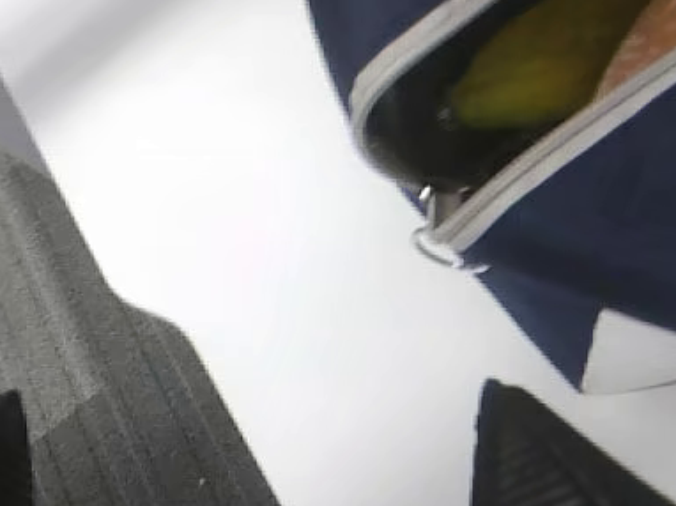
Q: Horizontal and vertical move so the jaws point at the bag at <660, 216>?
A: right 9.4 centimetres / up 0.3 centimetres
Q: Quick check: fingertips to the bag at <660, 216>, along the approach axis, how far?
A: 8.1 centimetres
